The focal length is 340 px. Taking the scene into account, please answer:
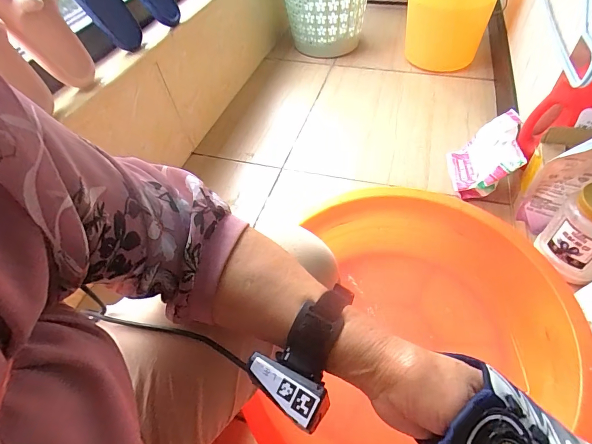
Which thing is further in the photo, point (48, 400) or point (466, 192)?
point (466, 192)

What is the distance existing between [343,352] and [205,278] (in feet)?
0.419

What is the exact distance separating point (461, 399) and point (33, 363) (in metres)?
0.249

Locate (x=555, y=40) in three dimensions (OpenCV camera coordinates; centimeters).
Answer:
(57.5, -40.2, 71.7)

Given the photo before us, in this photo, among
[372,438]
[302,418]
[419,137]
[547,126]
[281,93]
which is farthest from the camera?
[281,93]

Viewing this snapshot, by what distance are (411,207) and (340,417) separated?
40.3cm

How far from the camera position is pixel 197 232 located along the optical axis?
0.958 feet

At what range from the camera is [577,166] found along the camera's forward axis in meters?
0.561

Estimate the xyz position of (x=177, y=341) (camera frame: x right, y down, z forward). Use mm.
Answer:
(-114, 116, 342)

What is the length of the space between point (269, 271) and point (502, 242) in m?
0.546

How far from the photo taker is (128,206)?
0.810ft

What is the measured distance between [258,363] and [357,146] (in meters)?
0.842

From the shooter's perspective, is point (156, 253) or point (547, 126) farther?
point (547, 126)

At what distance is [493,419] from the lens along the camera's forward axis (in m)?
0.207

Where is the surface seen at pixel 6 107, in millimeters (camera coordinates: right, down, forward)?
(-134, -53, 170)

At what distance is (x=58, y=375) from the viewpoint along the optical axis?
193 millimetres

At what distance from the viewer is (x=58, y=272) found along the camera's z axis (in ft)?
0.682

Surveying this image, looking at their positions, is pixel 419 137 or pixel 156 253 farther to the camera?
pixel 419 137

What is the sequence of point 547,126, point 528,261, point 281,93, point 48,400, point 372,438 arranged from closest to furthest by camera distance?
point 48,400
point 372,438
point 528,261
point 547,126
point 281,93

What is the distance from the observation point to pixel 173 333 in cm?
33.6

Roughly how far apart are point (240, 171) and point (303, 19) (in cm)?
67.4

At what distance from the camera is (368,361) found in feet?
0.820

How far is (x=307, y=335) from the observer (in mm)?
261
